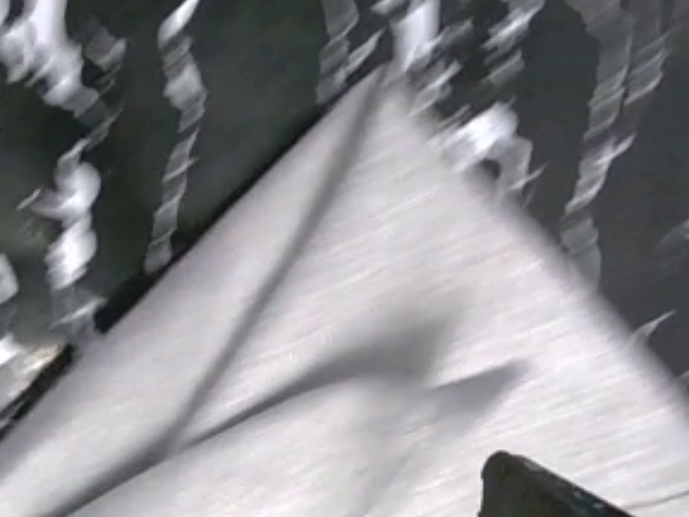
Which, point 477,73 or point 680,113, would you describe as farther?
point 680,113

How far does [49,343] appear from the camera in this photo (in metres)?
0.234

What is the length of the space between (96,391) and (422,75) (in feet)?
0.408

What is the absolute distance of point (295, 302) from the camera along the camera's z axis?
0.834 feet

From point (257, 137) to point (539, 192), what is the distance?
0.301ft

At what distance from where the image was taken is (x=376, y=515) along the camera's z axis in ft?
0.937

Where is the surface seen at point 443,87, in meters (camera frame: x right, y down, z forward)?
(0.027, -0.047, 0.272)

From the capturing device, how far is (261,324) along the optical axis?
0.251 m

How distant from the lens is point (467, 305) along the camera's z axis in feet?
0.909

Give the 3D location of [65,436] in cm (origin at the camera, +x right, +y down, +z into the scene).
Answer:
(-7.2, 4.6, 23.4)

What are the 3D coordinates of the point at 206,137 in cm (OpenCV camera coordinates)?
(-3.6, -3.1, 24.4)

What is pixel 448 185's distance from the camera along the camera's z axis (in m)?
0.266

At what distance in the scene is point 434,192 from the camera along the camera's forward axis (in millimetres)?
264

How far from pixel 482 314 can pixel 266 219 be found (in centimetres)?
7.4

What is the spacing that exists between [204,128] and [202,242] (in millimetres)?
30

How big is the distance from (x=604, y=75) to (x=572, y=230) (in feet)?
0.153

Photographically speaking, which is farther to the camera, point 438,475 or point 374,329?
point 438,475

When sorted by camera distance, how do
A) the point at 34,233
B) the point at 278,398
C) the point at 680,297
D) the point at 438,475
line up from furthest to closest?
the point at 680,297 > the point at 438,475 > the point at 278,398 > the point at 34,233

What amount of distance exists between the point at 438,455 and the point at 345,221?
0.083m

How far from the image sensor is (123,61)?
0.232m

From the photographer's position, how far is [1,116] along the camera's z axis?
0.725 ft

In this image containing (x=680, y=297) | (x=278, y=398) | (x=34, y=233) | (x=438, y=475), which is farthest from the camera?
(x=680, y=297)
